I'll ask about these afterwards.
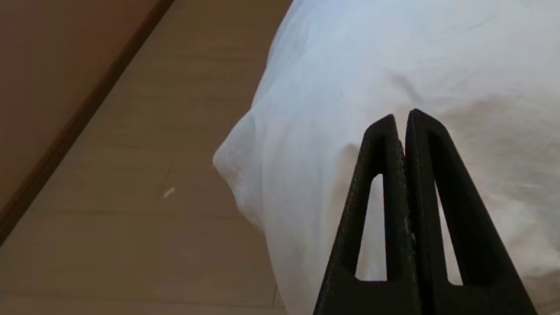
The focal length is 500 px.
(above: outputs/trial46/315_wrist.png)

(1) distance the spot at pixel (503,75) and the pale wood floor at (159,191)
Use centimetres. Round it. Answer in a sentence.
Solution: Measured in 3D, the distance from the spot at pixel (503,75) to the pale wood floor at (159,191) is 86 centimeters.
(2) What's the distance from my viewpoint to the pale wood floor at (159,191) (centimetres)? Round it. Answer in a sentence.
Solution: The range from the camera to the pale wood floor at (159,191) is 111 centimeters.
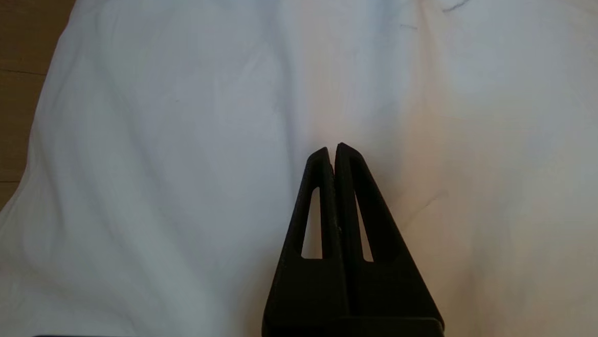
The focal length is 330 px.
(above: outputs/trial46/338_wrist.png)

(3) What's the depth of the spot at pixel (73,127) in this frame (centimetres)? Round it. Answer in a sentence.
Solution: The distance between the lens and the spot at pixel (73,127) is 17 centimeters.
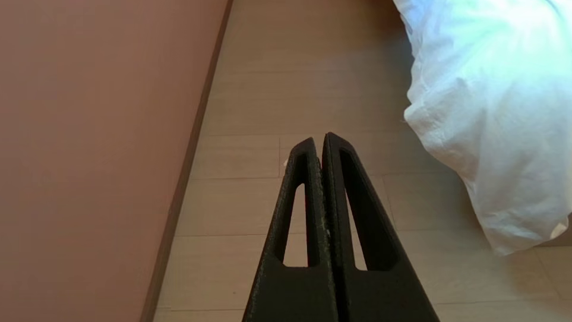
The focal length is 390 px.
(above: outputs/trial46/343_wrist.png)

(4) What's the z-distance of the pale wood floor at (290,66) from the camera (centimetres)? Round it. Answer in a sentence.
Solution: In camera coordinates, the pale wood floor at (290,66) has a depth of 154 centimeters.
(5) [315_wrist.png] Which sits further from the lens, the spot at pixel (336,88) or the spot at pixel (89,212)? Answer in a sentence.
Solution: Ranking the spot at pixel (89,212) and the spot at pixel (336,88) by depth, the farther comes out as the spot at pixel (89,212).
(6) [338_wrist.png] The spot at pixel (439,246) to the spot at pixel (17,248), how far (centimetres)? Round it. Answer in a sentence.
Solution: The spot at pixel (439,246) and the spot at pixel (17,248) are 23 centimeters apart.
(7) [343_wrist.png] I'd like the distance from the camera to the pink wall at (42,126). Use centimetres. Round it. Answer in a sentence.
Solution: Looking through the camera, the pink wall at (42,126) is about 48 centimeters away.
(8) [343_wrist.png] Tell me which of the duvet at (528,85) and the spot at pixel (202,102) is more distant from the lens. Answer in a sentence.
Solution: For the duvet at (528,85) versus the spot at pixel (202,102), the deeper object is the spot at pixel (202,102).
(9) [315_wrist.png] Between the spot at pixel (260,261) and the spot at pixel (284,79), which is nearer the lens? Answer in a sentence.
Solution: Between the spot at pixel (284,79) and the spot at pixel (260,261), the one closer to the camera is the spot at pixel (284,79).
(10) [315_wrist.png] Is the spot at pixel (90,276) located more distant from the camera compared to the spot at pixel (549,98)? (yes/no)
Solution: yes
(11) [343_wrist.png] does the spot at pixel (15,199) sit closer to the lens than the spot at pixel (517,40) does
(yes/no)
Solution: yes
